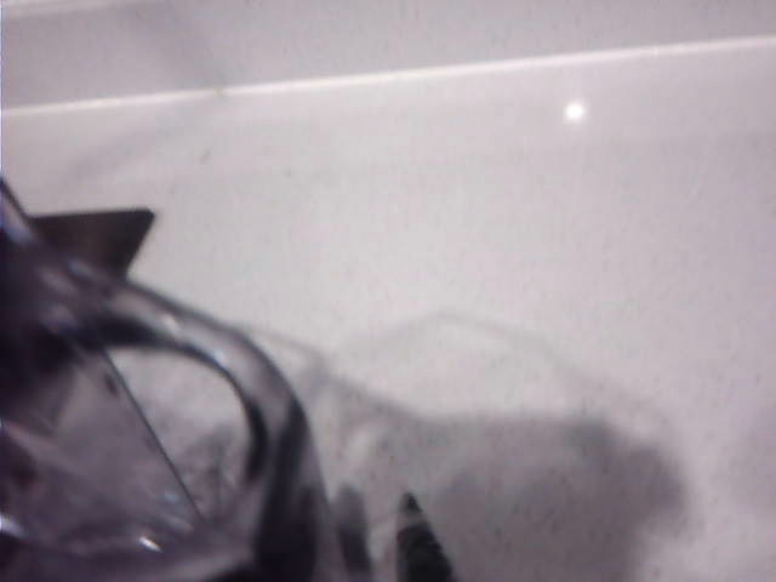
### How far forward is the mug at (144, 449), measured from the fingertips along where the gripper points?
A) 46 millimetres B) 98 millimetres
A

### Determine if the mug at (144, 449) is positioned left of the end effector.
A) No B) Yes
B

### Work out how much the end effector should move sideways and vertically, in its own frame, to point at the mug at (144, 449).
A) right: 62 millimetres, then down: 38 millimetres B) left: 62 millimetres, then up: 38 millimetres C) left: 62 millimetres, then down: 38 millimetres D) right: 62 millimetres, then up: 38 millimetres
C

